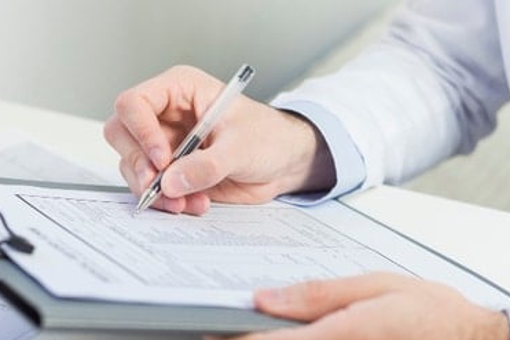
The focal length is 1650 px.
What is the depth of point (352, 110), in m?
1.22
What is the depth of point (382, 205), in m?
1.14
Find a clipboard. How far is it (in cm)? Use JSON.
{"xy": [35, 291], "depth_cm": 81.5}
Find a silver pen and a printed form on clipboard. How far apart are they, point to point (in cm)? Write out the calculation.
Silver pen: pixel (200, 130), depth ~ 107.3 cm
Printed form on clipboard: pixel (186, 242), depth ~ 96.4 cm
Difference in the image plane ~ 7.9 cm
Depth difference = 107.3 - 96.4 = 10.9 cm
Total distance = sqrt(difference in the image plane**2 + depth difference**2) = sqrt(7.9**2 + 10.9**2) = 13.5 cm
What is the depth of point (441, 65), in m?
1.34
